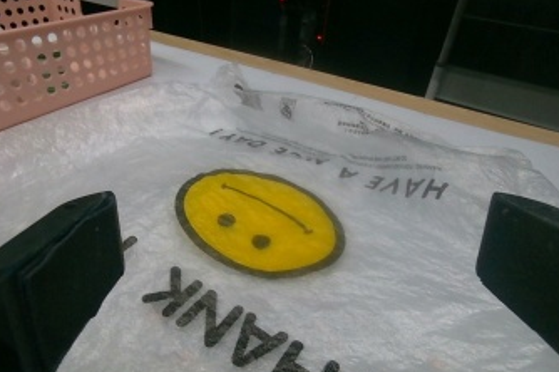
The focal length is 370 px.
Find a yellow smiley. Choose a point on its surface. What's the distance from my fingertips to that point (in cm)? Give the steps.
Where the fingertips would meet: pixel (297, 213), depth: about 11.2 cm
Yellow smiley: pixel (258, 222), depth: about 24.2 cm
Ahead = object depth - fingertip depth = 24.2 - 11.2 = 13.0 cm
Right of the fingertips: about -1.6 cm
Down from the fingertips: about 1.3 cm
Total distance = sqrt(ahead^2 + right^2 + down^2) = sqrt(13.0^2 + (-1.6)^2 + 1.3^2) = 13.2 cm
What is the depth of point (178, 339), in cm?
17.5
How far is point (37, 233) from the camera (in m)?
0.066
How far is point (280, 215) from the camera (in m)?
0.248
